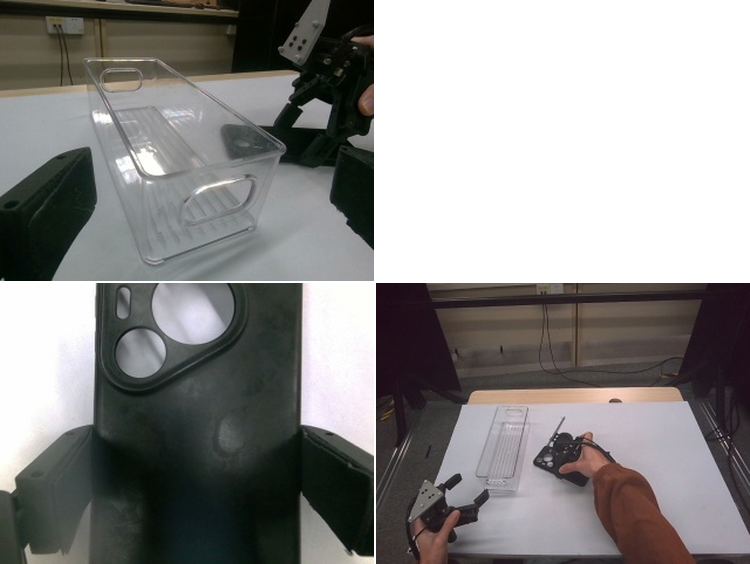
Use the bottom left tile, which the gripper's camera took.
For my depth test, please say which of the spot at (x=92, y=372) and the spot at (x=138, y=410) is the farther object. the spot at (x=92, y=372)
The spot at (x=364, y=437) vs the spot at (x=298, y=437): is the first one nearer the camera? Yes or no? no
What's the camera's distance to the black phone case seen at (x=195, y=429)? 7.9 centimetres
How far from the camera would you say the spot at (x=125, y=538) is? 7.8 centimetres
Does the spot at (x=0, y=475) sit beyond the 5 centimetres mark from the camera? Yes or no? yes
How much distance separates the camera from the spot at (x=326, y=514)? 7.4 centimetres
What is the direct line distance between the black phone case seen at (x=195, y=429) and the spot at (x=125, y=538)? 4.1 centimetres
